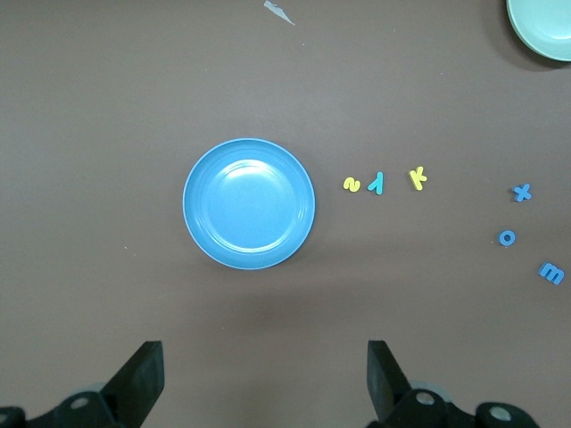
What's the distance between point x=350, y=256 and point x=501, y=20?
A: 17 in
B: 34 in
A
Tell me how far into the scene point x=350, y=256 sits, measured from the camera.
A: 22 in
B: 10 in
A
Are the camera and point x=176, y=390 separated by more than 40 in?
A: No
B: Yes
A
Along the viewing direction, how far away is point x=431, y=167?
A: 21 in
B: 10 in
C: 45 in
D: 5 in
A
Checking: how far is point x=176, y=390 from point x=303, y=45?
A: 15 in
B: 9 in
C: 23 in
C
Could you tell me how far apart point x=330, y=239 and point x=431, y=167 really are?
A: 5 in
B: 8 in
B
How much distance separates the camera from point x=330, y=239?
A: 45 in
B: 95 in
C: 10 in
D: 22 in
D
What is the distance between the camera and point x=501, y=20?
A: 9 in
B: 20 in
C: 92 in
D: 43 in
B
